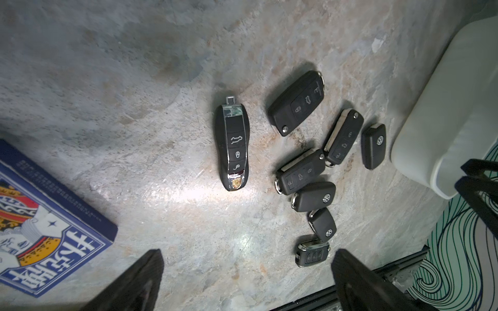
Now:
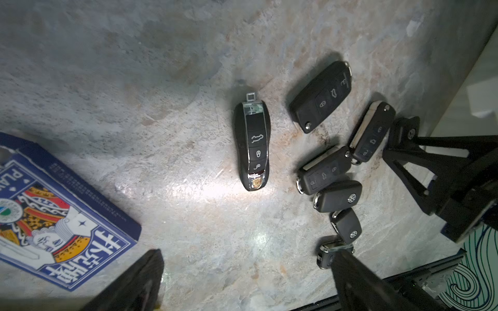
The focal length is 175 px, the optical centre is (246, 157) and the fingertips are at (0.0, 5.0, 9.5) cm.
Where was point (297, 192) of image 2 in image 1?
[276, 192]
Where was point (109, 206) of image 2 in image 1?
[83, 206]
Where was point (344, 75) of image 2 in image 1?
[317, 83]
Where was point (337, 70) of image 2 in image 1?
[310, 79]
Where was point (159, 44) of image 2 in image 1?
[139, 45]
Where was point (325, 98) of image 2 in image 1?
[300, 103]
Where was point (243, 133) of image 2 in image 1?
[223, 134]
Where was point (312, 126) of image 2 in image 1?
[288, 129]
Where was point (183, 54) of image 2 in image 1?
[164, 56]
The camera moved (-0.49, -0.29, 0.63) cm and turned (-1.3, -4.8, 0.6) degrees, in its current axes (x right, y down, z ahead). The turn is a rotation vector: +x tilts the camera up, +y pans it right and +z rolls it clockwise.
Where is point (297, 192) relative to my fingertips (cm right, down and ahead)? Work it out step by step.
In image 1: (276, 192)
Lens distortion: small
Without the rotation = (276, 192) rotated by (1.3, 4.8, -0.6) degrees = (292, 188)
Shift in x = 292 - 297 = -5 px, too small to triangulate
Estimated depth ≈ 20.2 cm
Right of the camera ≈ 6.0 cm
Down from the camera ≈ 3.8 cm
From the fingertips = (right, down, depth) - fingertips = (6.0, 3.8, 20.2) - (0.0, 5.0, 9.5) = (6.0, -1.2, 10.7) cm
Would the fingertips close on that exact spot? no
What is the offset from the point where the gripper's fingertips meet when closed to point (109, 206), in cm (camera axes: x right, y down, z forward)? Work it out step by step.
In image 1: (83, 206)
Lens distortion: small
Without the rotation = (83, 206) rotated by (1.3, 4.8, -0.6) degrees = (110, 200)
Shift in y = 200 - 206 = -6 px, too small to triangulate
Estimated depth ≈ 13.2 cm
Right of the camera ≈ -10.3 cm
Down from the camera ≈ 3.5 cm
From the fingertips = (right, down, depth) - fingertips = (-10.3, 3.5, 13.2) - (0.0, 5.0, 9.5) = (-10.3, -1.5, 3.7) cm
Would the fingertips close on that exact spot? no
